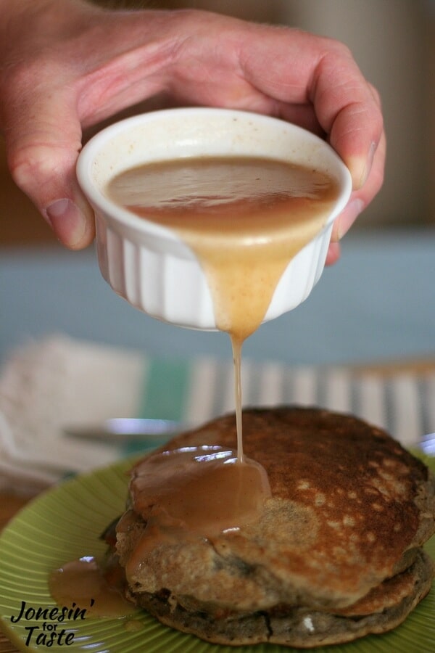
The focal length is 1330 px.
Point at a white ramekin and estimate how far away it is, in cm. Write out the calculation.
Position in the image: (162, 249)
Endpoints: (96, 236), (340, 160)
Apparent size = √((340 - 96)² + (236 - 160)²) = 256 px
Physical size ≈ 8.4 cm
Depth = focal length × physical size / apparent size = 1330 × 8.4 / 256 = 43.6 cm
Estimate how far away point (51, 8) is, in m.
0.547
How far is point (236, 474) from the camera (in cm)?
45.9
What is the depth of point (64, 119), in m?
0.472
